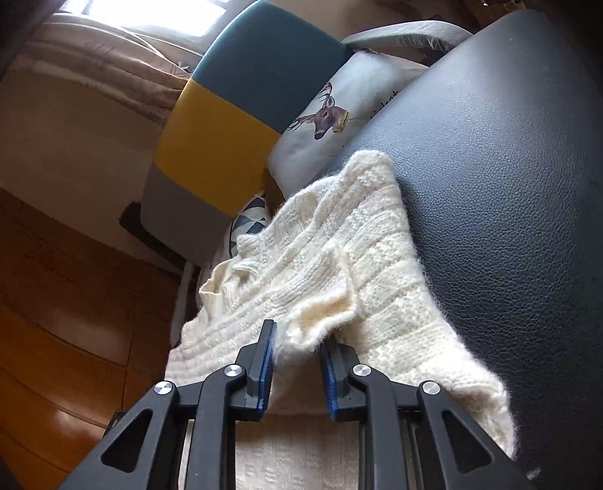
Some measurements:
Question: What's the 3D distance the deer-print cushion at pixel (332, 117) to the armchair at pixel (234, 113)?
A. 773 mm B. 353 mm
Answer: B

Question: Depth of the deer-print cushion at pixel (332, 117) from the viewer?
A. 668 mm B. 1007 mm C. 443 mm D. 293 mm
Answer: C

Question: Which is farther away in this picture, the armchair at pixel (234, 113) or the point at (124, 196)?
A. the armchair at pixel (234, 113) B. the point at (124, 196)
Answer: B

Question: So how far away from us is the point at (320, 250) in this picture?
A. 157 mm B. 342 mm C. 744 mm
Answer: A

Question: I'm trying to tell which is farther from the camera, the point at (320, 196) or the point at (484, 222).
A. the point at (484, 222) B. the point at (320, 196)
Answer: B

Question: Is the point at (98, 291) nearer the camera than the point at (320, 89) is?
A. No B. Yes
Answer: A

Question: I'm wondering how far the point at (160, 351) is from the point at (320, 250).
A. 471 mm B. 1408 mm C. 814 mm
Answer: B

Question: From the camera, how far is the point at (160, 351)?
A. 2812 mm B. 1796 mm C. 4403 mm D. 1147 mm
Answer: D

